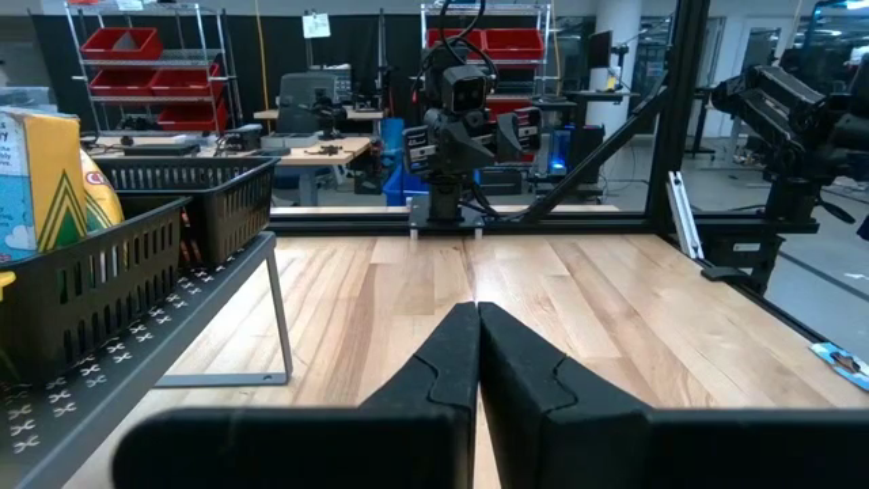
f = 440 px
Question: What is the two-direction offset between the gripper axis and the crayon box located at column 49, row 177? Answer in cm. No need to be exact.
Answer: Shift 18 centimetres left and 2 centimetres up.

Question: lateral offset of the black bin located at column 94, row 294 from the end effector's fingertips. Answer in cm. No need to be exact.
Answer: About 15 centimetres left, I think.

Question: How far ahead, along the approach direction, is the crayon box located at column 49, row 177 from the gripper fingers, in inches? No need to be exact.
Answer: 3 inches or so.

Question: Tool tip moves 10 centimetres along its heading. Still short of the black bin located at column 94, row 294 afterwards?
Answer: no

